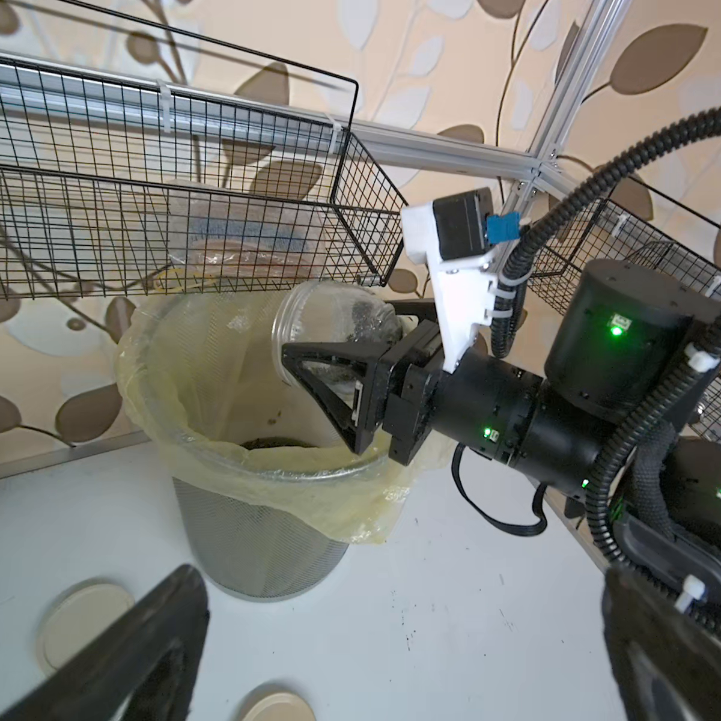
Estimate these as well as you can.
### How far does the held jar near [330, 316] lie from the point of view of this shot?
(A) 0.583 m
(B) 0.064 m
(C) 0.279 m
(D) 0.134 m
C

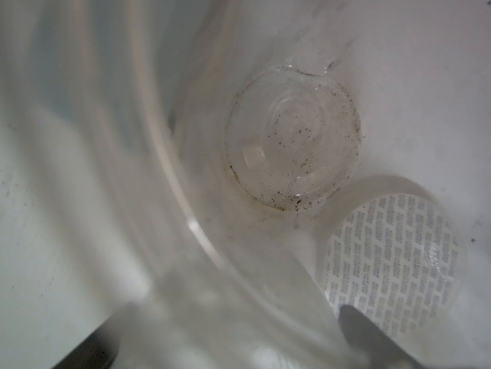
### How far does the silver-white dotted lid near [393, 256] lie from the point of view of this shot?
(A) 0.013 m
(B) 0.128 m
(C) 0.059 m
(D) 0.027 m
B

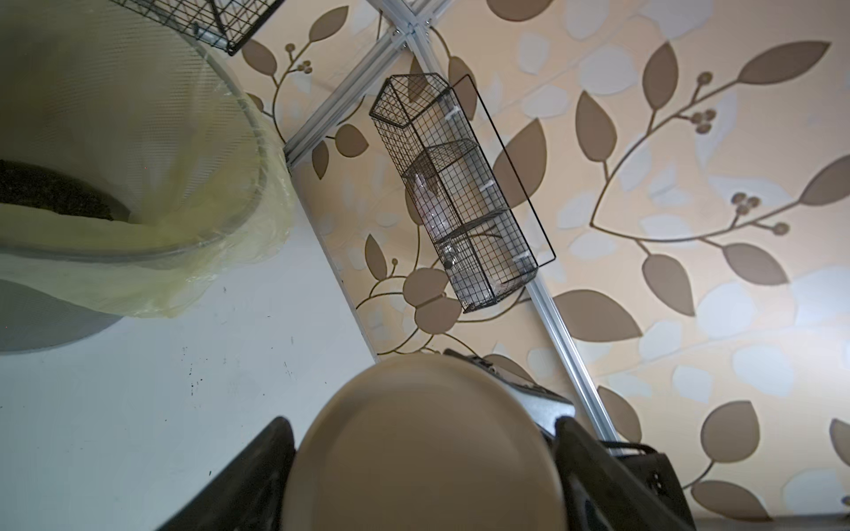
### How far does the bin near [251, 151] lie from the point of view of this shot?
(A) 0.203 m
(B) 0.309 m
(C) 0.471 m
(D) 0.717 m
B

